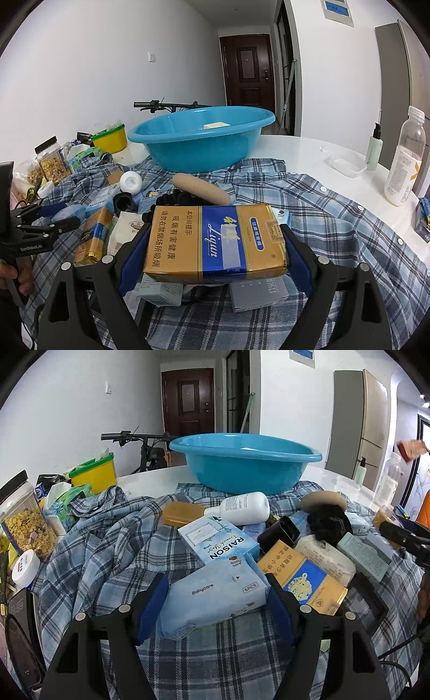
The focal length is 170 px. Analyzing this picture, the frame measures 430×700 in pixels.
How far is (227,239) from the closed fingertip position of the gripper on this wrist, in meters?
0.03

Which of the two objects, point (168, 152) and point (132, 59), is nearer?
point (168, 152)

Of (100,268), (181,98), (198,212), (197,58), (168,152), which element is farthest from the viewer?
(197,58)

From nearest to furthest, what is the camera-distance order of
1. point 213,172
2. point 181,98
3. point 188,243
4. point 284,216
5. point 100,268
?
point 100,268
point 188,243
point 284,216
point 213,172
point 181,98

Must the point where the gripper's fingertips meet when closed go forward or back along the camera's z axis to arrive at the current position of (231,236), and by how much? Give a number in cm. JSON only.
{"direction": "back", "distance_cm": 3.2}

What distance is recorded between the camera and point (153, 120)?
1.447ft

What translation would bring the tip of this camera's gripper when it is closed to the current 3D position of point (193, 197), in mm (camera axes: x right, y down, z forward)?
(-25, -16, 60)

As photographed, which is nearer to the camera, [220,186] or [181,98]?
[220,186]

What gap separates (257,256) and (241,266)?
0.01 m

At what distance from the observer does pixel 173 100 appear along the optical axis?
1571mm

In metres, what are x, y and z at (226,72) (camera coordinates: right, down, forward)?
(0.290, -2.630, 3.465)

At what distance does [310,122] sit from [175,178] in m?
1.53

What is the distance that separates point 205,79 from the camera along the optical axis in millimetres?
2386

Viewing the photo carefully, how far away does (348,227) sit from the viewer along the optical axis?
0.15m

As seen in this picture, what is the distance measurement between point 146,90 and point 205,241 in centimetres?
142.1

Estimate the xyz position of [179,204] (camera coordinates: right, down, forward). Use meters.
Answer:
(-0.041, 0.029, 0.189)

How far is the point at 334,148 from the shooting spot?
1.280 feet

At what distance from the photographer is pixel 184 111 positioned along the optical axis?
0.50 m

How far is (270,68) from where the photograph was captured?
311.2 cm

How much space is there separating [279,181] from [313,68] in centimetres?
141.2

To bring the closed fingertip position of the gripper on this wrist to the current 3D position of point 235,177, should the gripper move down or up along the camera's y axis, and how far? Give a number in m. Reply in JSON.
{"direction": "up", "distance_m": 0.041}

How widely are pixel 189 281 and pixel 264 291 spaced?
0.07m

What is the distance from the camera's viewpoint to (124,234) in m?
0.17

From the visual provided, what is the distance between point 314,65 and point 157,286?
65.27 inches

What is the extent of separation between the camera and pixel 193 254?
87 millimetres

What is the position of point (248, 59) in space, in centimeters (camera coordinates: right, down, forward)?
(81.3, -285.3, 313.5)

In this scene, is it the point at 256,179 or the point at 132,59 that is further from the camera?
the point at 132,59
